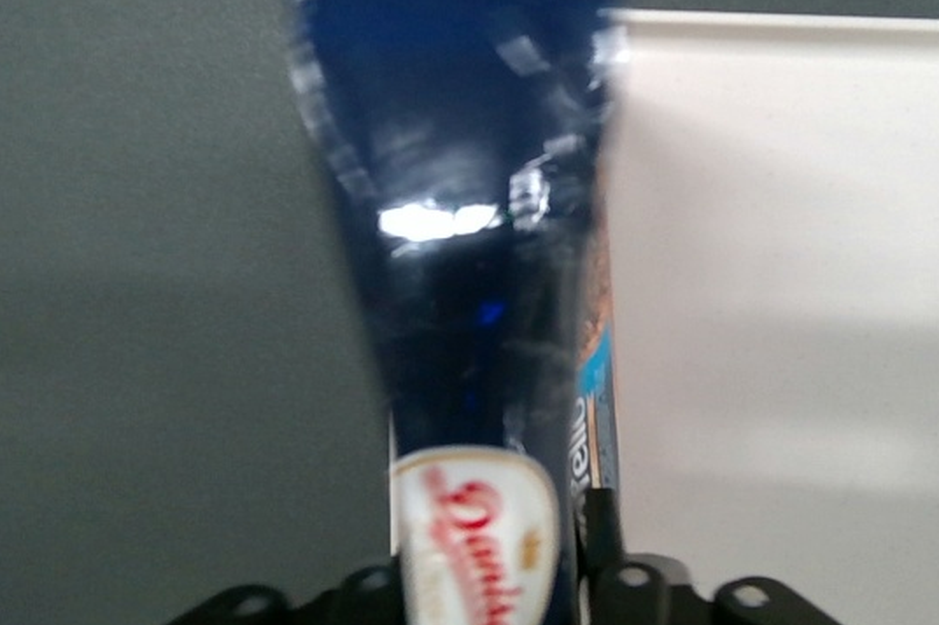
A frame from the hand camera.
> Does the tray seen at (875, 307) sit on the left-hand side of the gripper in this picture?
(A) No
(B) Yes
A
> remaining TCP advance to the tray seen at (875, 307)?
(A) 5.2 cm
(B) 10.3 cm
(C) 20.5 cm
A
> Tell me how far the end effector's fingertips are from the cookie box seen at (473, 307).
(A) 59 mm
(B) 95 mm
B
